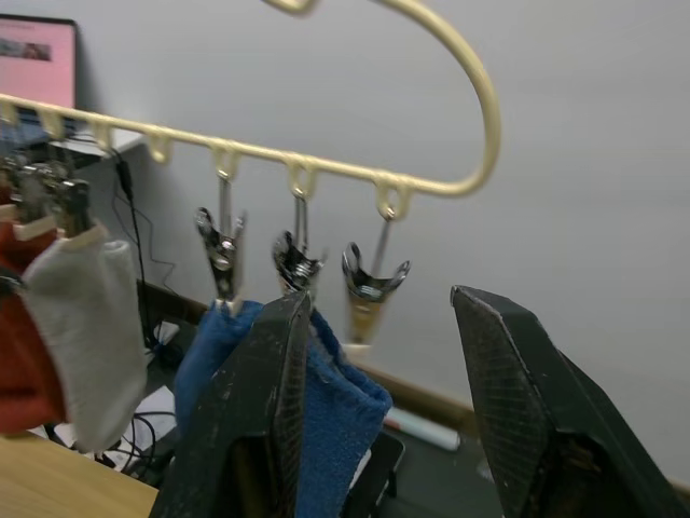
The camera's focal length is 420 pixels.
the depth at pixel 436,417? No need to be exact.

Looks like 106 centimetres.

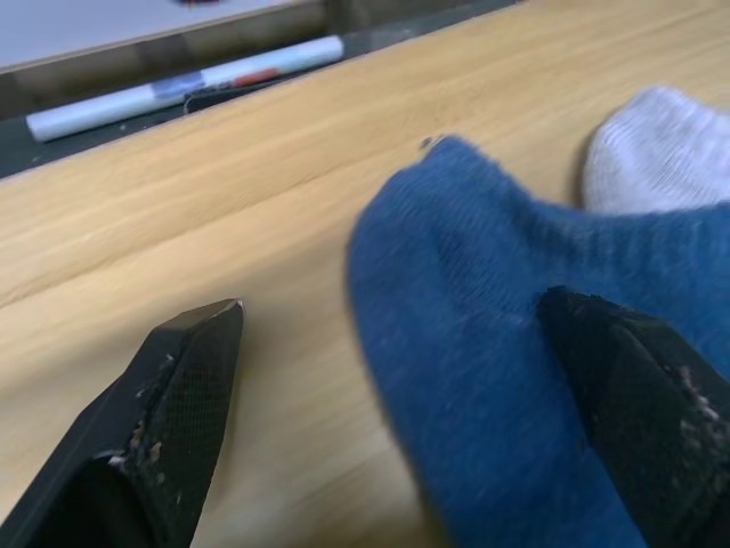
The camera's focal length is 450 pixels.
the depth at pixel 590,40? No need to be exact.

Looks like 17 centimetres.

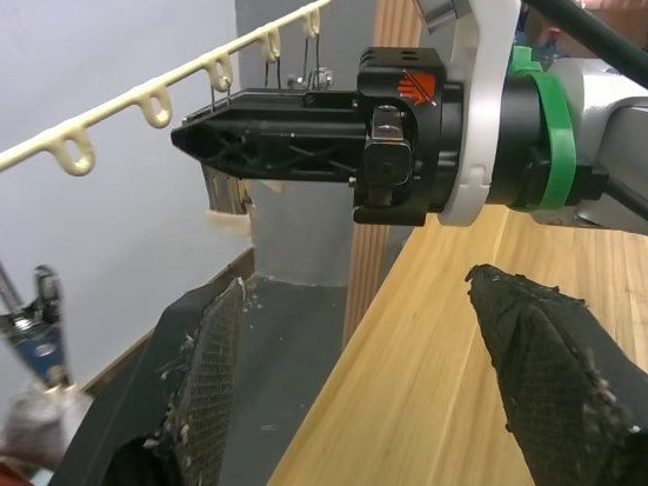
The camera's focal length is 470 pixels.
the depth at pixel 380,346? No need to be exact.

Looks like 39 centimetres.

